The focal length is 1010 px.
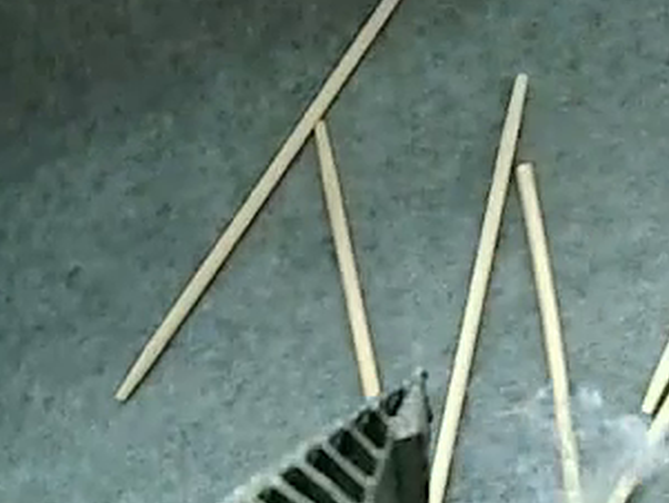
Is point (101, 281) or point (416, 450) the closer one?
point (416, 450)

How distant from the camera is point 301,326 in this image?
14.52 inches

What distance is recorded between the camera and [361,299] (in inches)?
14.31

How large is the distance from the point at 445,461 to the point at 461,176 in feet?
0.340

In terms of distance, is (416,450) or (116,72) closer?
(416,450)

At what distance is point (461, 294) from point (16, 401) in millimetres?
162

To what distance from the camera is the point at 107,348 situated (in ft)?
1.242

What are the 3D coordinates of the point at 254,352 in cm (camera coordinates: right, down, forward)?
(-2.8, 3.6, 36.9)

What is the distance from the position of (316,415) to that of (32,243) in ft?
0.411

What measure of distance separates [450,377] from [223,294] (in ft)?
0.293

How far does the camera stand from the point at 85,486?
36.7 centimetres

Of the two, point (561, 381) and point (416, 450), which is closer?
point (416, 450)

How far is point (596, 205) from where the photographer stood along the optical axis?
0.355 metres

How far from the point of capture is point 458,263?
36.2 cm

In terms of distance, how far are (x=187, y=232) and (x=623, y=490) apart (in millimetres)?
182

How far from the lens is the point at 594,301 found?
0.346 m

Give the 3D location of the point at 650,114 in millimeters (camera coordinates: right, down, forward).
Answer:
(115, -50, 359)

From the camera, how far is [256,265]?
37.8 centimetres

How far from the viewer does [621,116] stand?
1.185ft

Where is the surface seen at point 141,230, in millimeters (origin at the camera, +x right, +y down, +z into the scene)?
(-71, -8, 389)

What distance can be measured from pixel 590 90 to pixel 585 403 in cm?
11.6
